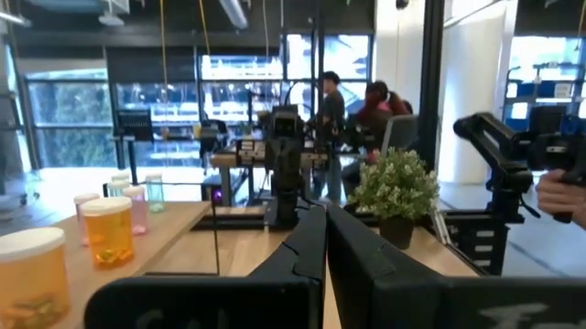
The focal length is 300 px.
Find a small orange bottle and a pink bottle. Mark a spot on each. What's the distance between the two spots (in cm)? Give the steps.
Small orange bottle: pixel (106, 211), depth ≈ 29.5 cm
Pink bottle: pixel (139, 227), depth ≈ 38.9 cm
Offset across the image ≈ 3.9 cm
Depth offset = 38.9 − 29.5 = 9.4 cm
Total distance = √(offset across the image² + depth offset²) = √(3.9² + 9.4²) = 10.2 cm
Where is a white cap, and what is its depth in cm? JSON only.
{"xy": [27, 243], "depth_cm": 22.0}
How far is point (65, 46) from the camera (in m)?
4.184
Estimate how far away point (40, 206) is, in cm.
347.9
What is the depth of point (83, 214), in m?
0.294
